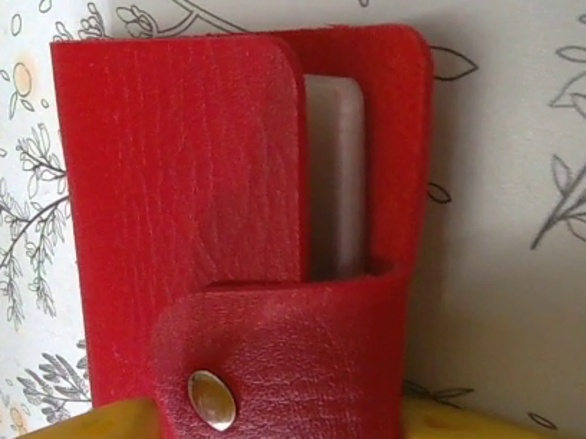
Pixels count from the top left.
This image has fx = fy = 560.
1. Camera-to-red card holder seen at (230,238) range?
Approximately 0.080 m.
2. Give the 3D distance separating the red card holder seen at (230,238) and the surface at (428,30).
About 0.039 m, straight-line.
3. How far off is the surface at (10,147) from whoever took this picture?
It's about 0.155 m away.
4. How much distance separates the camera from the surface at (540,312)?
The surface at (540,312) sits about 0.074 m away.
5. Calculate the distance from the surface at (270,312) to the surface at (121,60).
~0.046 m
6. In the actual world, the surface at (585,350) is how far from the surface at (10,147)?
0.148 m
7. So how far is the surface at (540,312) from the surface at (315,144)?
Just about 0.036 m.
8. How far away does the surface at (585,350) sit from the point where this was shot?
The camera is 0.071 m from the surface at (585,350).
